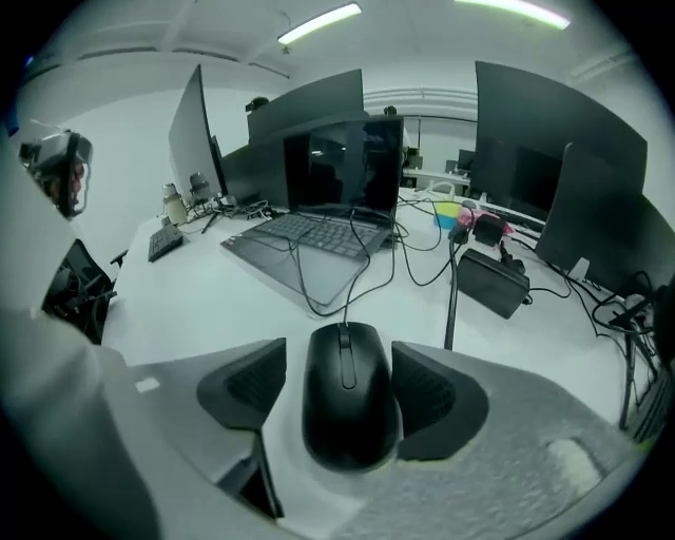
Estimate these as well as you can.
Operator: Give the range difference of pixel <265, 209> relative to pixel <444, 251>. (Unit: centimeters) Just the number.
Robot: 27.5
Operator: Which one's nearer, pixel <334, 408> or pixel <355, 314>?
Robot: pixel <334, 408>
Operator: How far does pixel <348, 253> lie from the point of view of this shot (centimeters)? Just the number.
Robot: 23.8
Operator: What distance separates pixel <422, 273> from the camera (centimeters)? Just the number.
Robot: 20.2
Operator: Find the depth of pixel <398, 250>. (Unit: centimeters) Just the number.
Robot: 24.9
